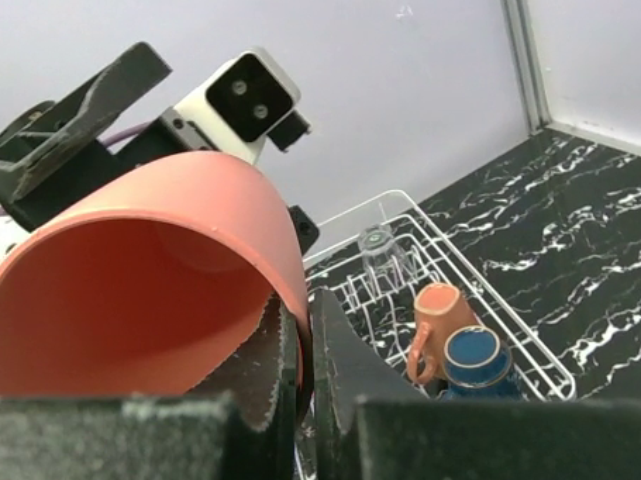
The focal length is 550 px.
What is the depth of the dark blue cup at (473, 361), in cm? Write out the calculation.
Physical size ≈ 5.8 cm
Edges: (445, 361), (512, 361)
Size in pixels = 512 - 445 = 67 px
Depth = focal length * physical size / size in pixels = 550 * 5.8 / 67 = 47.6 cm
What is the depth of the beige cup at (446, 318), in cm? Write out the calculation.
Physical size ≈ 9.3 cm
Edges: (439, 377), (451, 285)
Size in pixels = sqrt((451 - 439)^2 + (377 - 285)^2) = 93 px
Depth = focal length * physical size / size in pixels = 550 * 9.3 / 93 = 55.0 cm
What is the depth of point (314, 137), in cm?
87.4
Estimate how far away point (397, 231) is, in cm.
87.5
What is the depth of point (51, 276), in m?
0.144
